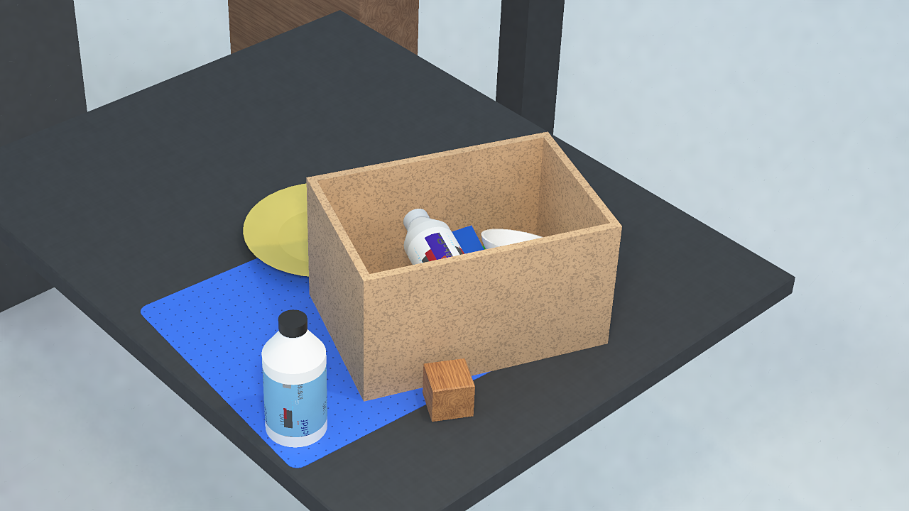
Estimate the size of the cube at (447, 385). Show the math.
Real span: about 6.3 cm
Edge pixels: (445, 361), (452, 418)
Apparent span = sqrt((452 - 445)^2 + (418 - 361)^2) = 57 px
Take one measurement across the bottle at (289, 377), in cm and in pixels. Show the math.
Real span: about 6.6 cm
Edge pixels: (263, 378), (326, 377)
Apparent span = sqrt((326 - 263)^2 + (378 - 377)^2) = 63 px
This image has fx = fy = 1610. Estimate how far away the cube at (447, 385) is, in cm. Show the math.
Distance from the camera = focal length * real span / apparent span = 1610 * 6.3 / 57 = 177.9 cm
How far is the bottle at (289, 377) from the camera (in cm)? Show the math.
Distance from the camera = focal length * real span / apparent span = 1610 * 6.6 / 63 = 168.7 cm
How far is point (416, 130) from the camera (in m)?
2.220
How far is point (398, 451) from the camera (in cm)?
172.2
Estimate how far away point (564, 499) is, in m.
2.861
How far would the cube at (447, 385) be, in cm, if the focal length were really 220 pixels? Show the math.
Distance from the camera = focal length * real span / apparent span = 220 * 6.3 / 57 = 24.3 cm
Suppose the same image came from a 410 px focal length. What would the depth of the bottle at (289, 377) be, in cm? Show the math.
Distance from the camera = focal length * real span / apparent span = 410 * 6.6 / 63 = 43.0 cm
